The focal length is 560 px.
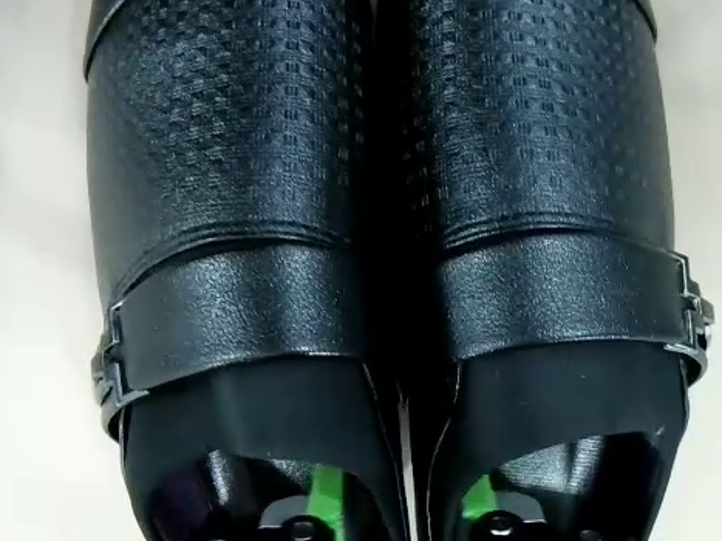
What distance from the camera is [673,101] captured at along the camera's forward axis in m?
0.17

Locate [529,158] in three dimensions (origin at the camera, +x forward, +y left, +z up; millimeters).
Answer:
(106, -33, 23)

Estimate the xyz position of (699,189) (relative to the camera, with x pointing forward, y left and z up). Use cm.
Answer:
(18.2, -12.6, 3.3)

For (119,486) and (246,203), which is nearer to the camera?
(246,203)

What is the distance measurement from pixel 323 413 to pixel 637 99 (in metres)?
0.10

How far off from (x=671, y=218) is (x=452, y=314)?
0.06m

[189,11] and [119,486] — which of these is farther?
[119,486]

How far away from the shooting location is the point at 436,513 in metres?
0.11

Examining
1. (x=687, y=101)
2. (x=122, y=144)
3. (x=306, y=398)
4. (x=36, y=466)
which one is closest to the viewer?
(x=306, y=398)

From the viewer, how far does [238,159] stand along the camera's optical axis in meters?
0.11

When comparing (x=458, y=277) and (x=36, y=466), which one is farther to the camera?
(x=36, y=466)

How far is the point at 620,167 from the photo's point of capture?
0.11m

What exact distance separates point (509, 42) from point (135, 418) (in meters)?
0.11

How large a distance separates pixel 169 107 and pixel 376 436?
0.272ft

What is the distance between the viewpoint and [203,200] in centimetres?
11.0

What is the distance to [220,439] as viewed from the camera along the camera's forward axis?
99 millimetres

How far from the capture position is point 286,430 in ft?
0.32

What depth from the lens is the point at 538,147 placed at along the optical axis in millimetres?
107

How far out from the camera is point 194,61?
0.381ft

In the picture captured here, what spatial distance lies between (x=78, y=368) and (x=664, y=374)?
7.90 inches

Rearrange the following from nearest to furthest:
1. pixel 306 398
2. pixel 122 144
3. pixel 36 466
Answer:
pixel 306 398 → pixel 122 144 → pixel 36 466

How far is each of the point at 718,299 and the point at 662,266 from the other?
0.405 ft

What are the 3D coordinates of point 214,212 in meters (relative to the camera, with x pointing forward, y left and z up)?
(0.109, 0.029, 0.012)
